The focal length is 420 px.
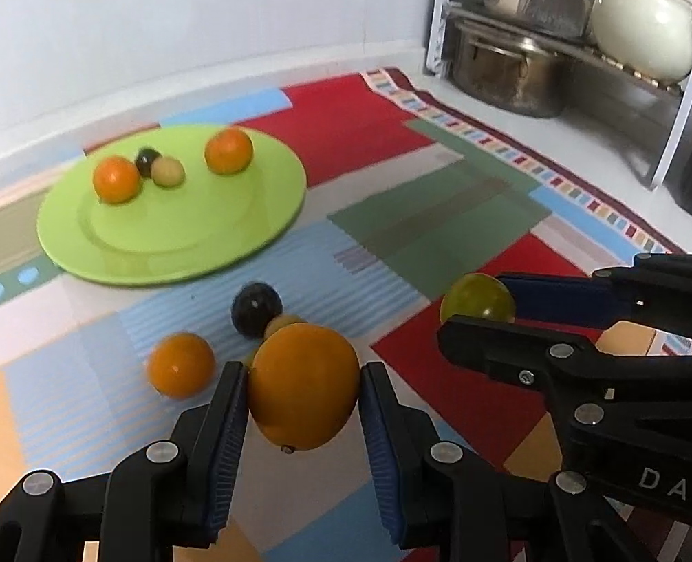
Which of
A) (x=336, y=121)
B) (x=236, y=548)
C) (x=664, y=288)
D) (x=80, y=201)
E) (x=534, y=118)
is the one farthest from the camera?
(x=534, y=118)

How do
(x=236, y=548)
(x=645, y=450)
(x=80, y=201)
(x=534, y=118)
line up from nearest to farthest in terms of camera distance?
(x=645, y=450), (x=236, y=548), (x=80, y=201), (x=534, y=118)

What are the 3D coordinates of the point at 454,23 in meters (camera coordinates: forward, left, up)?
(0.532, -0.171, 0.380)

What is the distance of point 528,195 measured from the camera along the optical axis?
0.377 meters

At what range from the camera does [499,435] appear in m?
0.203

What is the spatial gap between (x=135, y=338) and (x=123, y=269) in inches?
1.89

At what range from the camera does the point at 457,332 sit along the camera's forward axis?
0.452 feet

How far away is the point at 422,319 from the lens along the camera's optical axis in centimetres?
25.7

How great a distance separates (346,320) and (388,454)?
6.57 inches

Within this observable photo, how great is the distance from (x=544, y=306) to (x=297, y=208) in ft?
0.628

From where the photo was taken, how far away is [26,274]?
0.247 metres

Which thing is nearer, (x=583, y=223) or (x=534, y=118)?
(x=583, y=223)

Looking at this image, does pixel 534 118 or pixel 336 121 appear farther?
pixel 534 118

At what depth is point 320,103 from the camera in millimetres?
472

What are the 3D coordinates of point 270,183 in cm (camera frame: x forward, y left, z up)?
(32.6, 5.9, 7.8)

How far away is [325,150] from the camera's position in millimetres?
397

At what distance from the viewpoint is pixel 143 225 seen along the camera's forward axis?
0.291 meters

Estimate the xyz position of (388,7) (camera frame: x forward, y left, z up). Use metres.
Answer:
(0.518, -0.072, 0.393)

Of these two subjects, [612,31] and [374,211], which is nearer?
[374,211]

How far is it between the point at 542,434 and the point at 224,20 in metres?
0.476

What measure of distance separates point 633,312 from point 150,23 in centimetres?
45.3

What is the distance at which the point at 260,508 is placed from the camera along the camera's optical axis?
16.7cm

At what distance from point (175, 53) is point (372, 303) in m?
0.340
